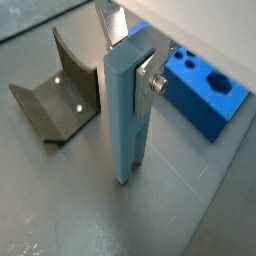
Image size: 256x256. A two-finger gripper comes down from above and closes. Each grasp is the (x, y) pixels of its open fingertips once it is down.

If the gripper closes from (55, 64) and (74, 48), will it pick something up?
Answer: Yes

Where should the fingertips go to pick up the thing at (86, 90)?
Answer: [[56, 71], [82, 55]]

